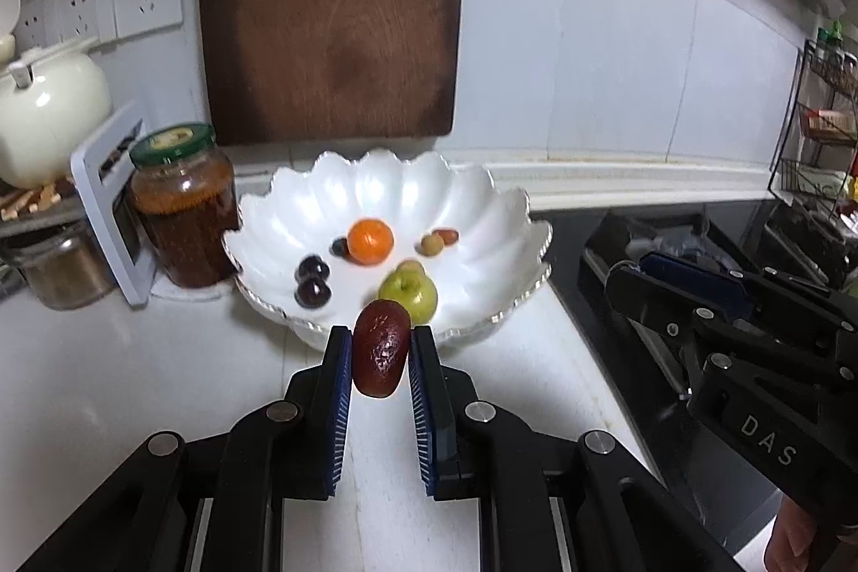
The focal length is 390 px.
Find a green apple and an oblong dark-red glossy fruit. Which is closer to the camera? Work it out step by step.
Green apple: pixel (407, 286), depth ≈ 29.7 cm
Oblong dark-red glossy fruit: pixel (382, 326), depth ≈ 12.0 cm
Comparison: 12.0 < 29.7
Answer: oblong dark-red glossy fruit
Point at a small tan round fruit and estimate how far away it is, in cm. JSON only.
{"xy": [432, 245], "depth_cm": 38.6}
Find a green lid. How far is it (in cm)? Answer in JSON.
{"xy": [165, 147], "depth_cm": 29.4}
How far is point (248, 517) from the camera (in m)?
0.050
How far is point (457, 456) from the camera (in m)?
0.070
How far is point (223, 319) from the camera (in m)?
0.334
